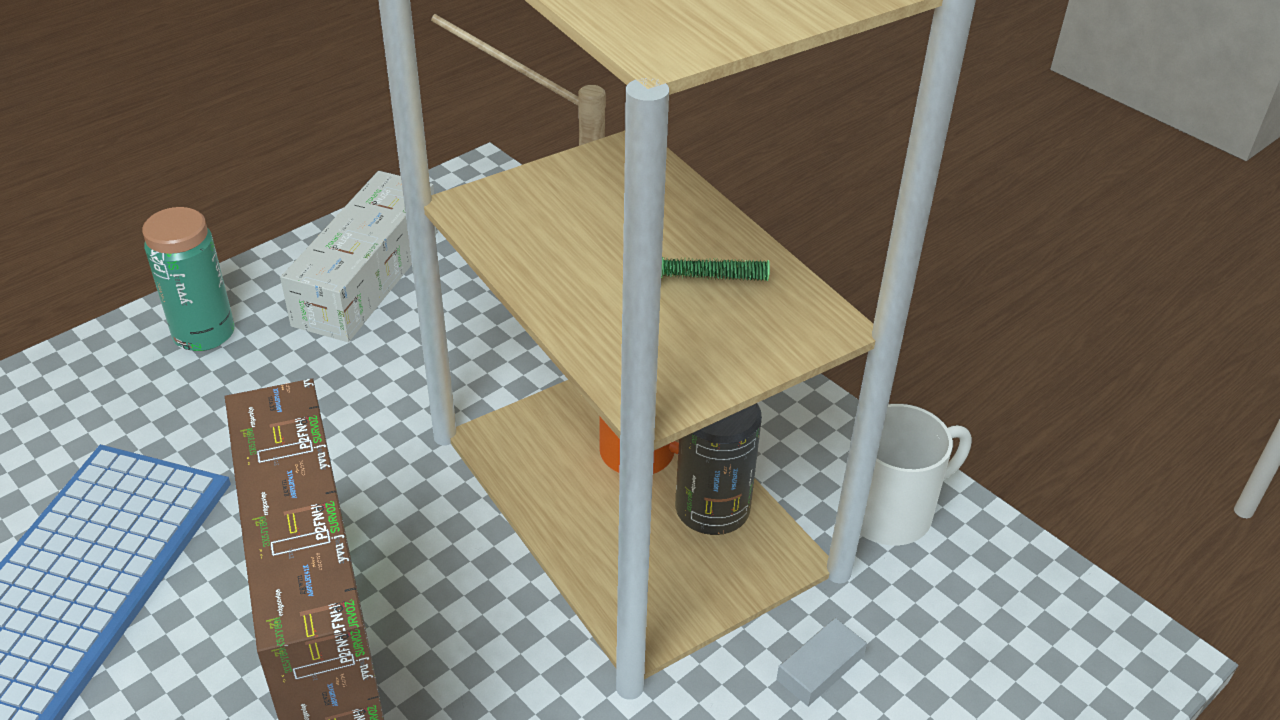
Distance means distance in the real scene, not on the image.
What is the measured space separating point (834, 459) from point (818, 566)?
5.25 inches

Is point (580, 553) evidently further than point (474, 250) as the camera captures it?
Yes

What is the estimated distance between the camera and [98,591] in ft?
3.38

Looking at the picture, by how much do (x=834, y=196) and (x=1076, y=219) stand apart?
47.5 cm

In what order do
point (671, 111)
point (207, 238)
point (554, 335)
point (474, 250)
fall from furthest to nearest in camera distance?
point (671, 111), point (207, 238), point (474, 250), point (554, 335)

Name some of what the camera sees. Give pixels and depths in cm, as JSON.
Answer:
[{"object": "bolt", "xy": [717, 269], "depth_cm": 92.5}]

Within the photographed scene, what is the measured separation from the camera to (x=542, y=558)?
3.535ft

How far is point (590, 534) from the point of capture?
1098mm

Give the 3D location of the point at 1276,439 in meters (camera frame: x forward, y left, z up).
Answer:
(1.853, -0.922, -0.115)

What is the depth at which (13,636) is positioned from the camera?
99.8cm

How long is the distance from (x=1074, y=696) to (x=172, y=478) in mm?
776

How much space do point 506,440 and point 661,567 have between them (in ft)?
0.66

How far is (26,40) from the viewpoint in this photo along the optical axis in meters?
2.94

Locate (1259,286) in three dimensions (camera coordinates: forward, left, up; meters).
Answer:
(2.379, -1.153, 0.137)

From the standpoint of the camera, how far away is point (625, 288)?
2.346 ft

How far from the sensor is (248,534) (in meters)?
0.73

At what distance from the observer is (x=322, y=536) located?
2.394 feet

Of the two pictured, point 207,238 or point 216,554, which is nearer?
point 216,554
